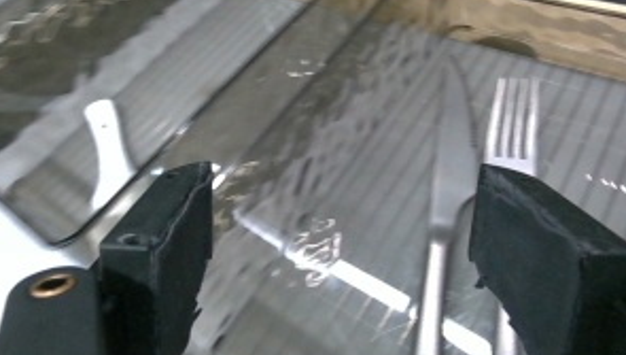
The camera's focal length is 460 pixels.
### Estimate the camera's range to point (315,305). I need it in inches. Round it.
8 inches

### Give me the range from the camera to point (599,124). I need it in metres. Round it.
0.24 metres

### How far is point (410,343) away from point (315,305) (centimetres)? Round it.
4 centimetres

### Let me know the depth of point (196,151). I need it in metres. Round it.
0.19 metres

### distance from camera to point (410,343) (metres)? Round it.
0.20 metres

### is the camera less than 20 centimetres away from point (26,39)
No

